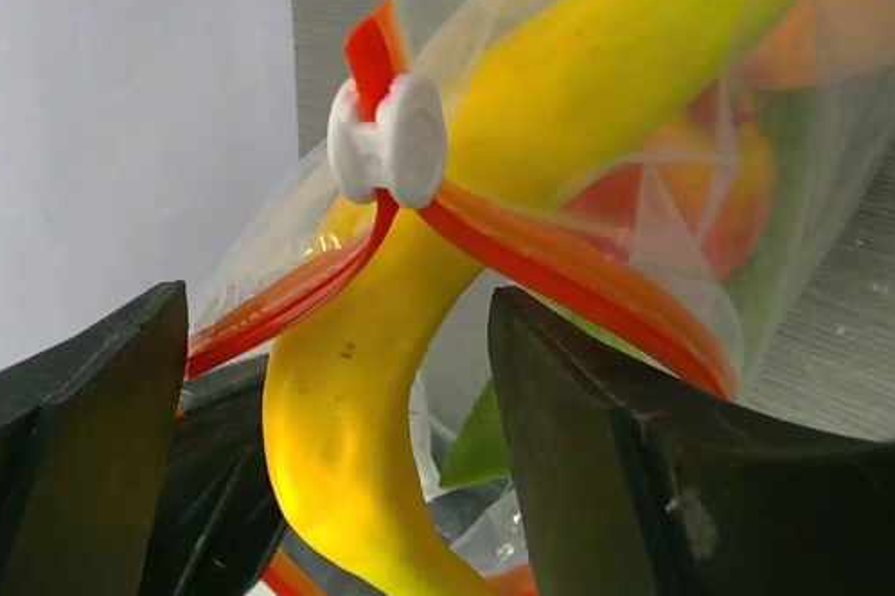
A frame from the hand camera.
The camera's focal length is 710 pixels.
1. How much reach is still needed along the approach axis to get level with the banana?
About 27 mm
2. Which way is the banana from the fingertips, left or right, and how far?
48 mm right
